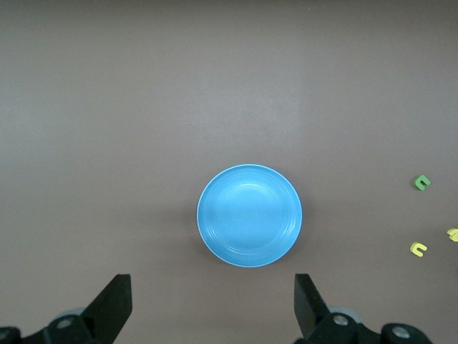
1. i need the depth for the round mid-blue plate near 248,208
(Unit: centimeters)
around 53.5 cm
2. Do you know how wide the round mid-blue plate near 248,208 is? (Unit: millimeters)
around 194 mm
